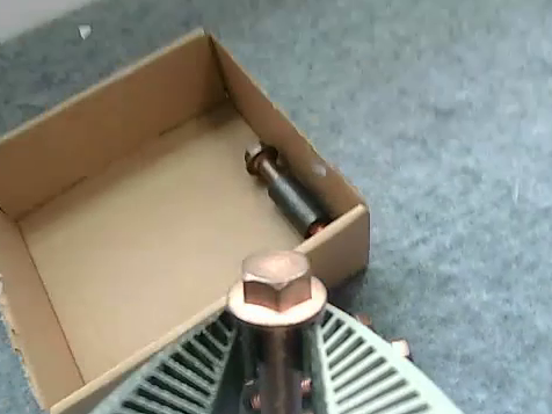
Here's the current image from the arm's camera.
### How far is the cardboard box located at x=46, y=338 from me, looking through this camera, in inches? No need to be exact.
10 inches

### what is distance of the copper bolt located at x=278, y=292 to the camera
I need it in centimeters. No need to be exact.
11 centimeters

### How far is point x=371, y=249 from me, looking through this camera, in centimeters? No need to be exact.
27 centimeters

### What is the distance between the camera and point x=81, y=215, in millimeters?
310 millimeters

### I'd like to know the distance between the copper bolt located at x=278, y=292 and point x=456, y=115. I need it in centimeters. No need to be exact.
23 centimeters

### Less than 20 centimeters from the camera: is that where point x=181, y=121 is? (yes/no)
no

